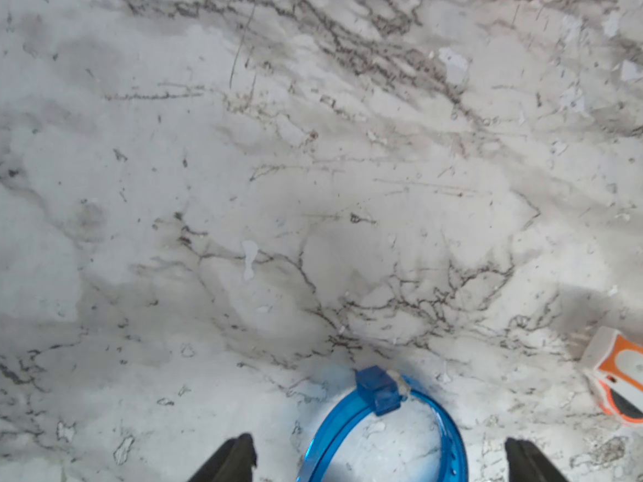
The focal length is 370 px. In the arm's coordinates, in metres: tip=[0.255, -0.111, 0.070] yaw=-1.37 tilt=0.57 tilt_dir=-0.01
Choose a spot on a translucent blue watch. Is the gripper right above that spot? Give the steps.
Translucent blue watch: pixel (449, 458)
Going straight down, the gripper lands at: (360, 403)
Gap right in the image: about 0.039 m
Gap up in the image: about -0.026 m
Image right, in the arm's axes = (cos(yaw), sin(yaw)) = (cos(-1.37), sin(-1.37)) = (0.199, -0.980)
Image up, in the arm's axes = (-sin(yaw), cos(yaw)) = (0.980, 0.199)
Move = gap right * image right + gap up * image up = 0.039 * (0.199, -0.980) + (-0.026) * (0.980, 0.199) = (-0.018, -0.043) m
Goal = tip + move = (0.255, -0.111) + (-0.018, -0.043) = (0.237, -0.154) m
Length of the move = sqrt((-0.018)^2 + (-0.043)^2) = 0.047 m
Lined up (within 0.02 m)? 0.047 >= 0.02, so no
